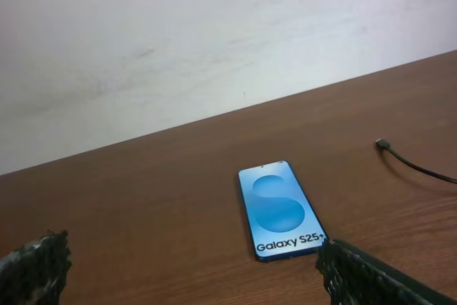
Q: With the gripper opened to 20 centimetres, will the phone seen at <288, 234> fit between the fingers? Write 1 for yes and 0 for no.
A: 1
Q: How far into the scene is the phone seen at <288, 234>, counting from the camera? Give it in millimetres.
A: 293 millimetres.
